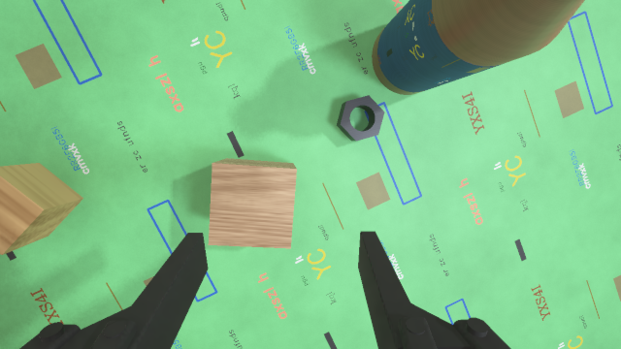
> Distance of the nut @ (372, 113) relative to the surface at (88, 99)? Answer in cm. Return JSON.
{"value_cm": 22.0}
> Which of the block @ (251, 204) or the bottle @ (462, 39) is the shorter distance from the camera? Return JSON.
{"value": "bottle"}
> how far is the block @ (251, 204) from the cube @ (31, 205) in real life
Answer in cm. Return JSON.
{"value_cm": 14.4}
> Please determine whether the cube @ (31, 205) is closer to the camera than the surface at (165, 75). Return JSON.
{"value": true}
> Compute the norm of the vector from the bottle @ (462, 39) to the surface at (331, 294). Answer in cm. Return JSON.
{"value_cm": 21.9}
